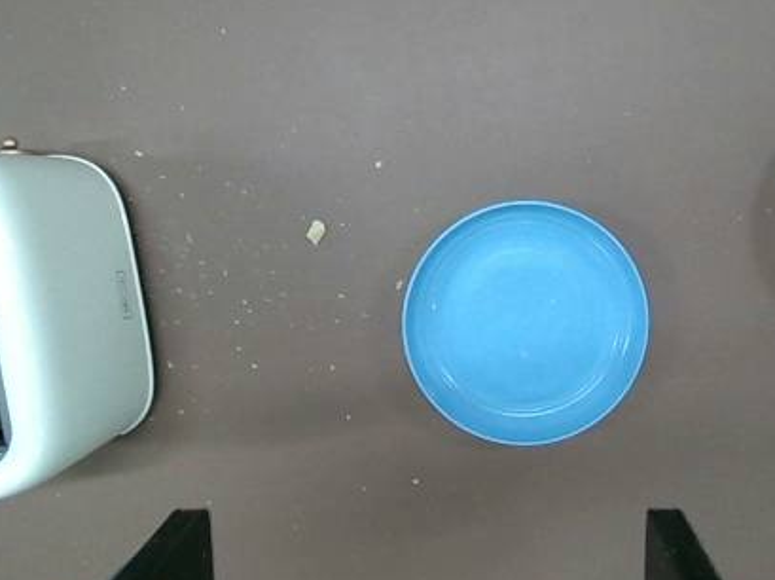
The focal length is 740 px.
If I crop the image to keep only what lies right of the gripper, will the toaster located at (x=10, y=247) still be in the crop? no
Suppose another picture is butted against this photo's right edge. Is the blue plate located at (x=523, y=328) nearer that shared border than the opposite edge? yes
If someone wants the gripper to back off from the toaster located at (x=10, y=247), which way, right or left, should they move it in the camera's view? right
